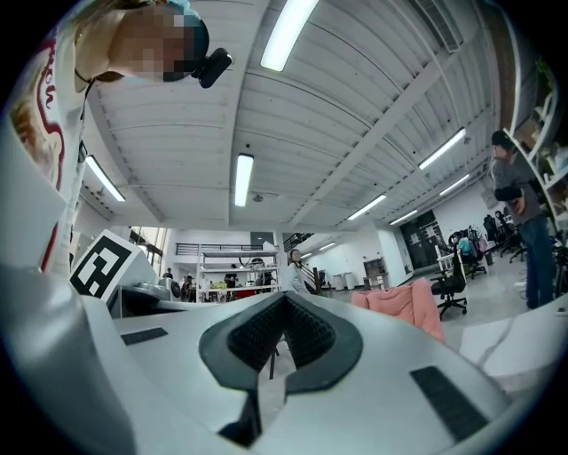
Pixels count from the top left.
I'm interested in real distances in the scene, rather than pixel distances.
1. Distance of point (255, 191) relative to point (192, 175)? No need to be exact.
Just about 1.3 meters.
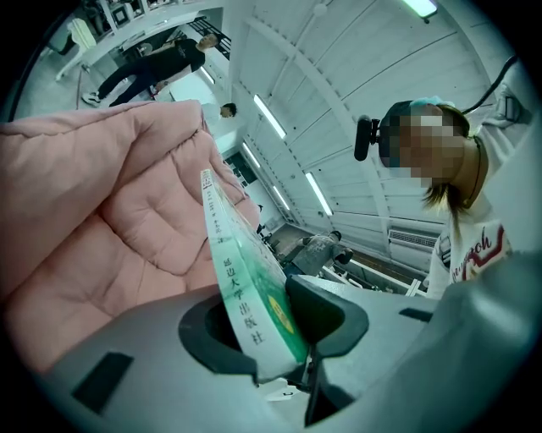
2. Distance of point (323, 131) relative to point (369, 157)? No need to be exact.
Just about 1.2 meters.
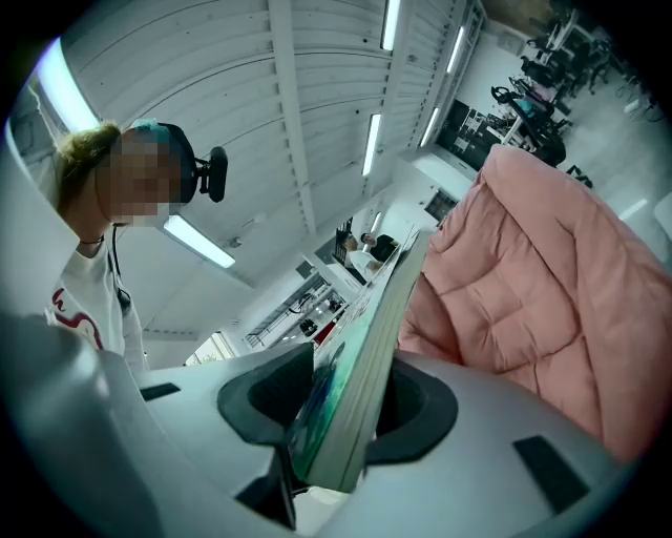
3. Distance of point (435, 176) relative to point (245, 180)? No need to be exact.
Just about 4.6 meters.
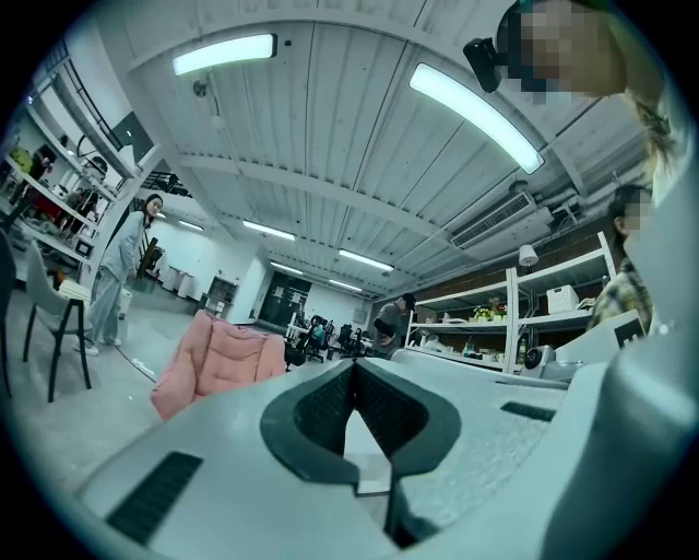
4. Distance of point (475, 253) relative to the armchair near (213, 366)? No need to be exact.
Just about 3.4 meters.
